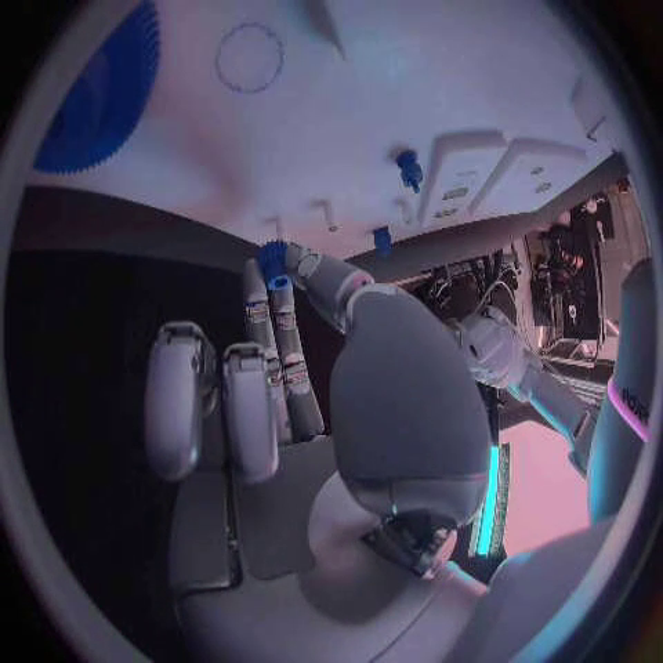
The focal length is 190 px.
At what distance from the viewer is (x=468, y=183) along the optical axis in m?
0.110

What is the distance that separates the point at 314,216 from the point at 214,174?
0.090 metres

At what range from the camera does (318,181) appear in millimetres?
109

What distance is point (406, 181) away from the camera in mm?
100

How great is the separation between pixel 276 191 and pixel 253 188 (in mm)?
16

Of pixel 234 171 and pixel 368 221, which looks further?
pixel 368 221

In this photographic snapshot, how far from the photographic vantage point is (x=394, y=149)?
8.9 centimetres

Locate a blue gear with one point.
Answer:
(104, 90)

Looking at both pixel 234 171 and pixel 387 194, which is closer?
pixel 234 171

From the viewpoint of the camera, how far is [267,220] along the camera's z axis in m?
0.136

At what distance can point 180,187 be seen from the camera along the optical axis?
0.072 m

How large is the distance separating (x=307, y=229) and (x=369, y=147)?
3.75 inches

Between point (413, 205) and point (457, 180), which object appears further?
point (413, 205)

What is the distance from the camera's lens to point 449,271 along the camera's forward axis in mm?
1125

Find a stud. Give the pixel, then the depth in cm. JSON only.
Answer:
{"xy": [409, 169], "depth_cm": 9.5}

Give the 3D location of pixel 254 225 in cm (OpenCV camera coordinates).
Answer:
(-6.0, -7.1, 13.8)

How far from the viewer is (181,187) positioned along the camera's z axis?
0.237 feet

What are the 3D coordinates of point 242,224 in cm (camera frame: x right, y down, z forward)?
(-6.8, -6.9, 13.0)
